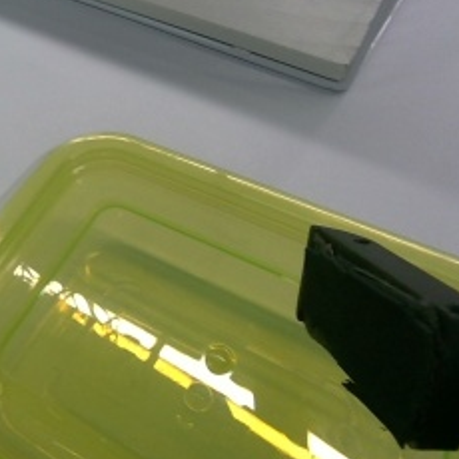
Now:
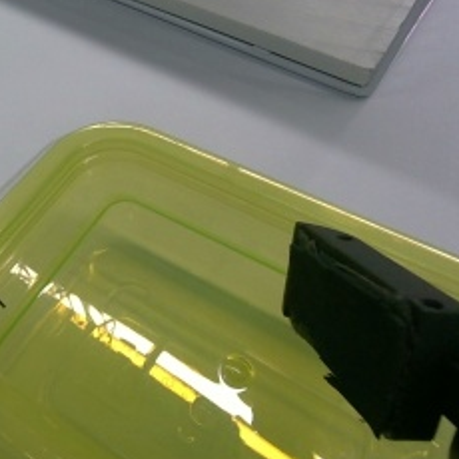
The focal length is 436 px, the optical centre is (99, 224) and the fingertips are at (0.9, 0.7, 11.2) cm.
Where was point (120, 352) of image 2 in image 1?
[125, 347]
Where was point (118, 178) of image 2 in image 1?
[107, 186]
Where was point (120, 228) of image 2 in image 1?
[113, 231]
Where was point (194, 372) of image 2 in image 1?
[191, 361]
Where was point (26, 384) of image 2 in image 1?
[32, 380]
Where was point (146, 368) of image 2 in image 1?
[150, 361]
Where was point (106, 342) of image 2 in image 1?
[113, 339]
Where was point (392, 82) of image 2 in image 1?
[367, 75]
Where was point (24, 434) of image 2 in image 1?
[33, 426]
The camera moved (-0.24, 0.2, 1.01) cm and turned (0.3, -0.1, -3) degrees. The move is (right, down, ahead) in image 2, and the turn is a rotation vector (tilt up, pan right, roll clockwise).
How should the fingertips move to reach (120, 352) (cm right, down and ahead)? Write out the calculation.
In image 1: (125, 347)
Lens distortion: small
With the camera's turn undone = (125, 347) rotated by (-0.3, 0.1, 3) degrees = (119, 351)
Parallax in x = 119 - 120 = -1 px, too small to triangulate
Estimated depth: about 15.4 cm
Right of the camera = (x - centre x) * depth / focal length = (120 - 99) * 15.4 / 436 = 0.7 cm
Down from the camera = (y - centre y) * depth / focal length = (352 - 224) * 15.4 / 436 = 4.5 cm
Offset = (right, down, depth) - fingertips = (0.7, 4.5, 15.4) - (0.9, 0.7, 11.2) = (-0.2, 3.8, 4.2) cm
Between the fingers? no
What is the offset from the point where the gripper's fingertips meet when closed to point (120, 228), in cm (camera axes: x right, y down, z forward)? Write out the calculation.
In image 1: (113, 231)
Lens distortion: small
With the camera's turn undone = (113, 231) rotated by (-0.3, 0.1, 3) degrees = (113, 234)
Parallax in x = 113 - 120 = -7 px, too small to triangulate
Estimated depth: about 18.3 cm
Right of the camera = (x - centre x) * depth / focal length = (120 - 99) * 18.3 / 436 = 0.9 cm
Down from the camera = (y - centre y) * depth / focal length = (228 - 224) * 18.3 / 436 = 0.2 cm
Offset = (right, down, depth) - fingertips = (0.9, 0.2, 18.3) - (0.9, 0.7, 11.2) = (0.0, -0.5, 7.1) cm
Between the fingers? no
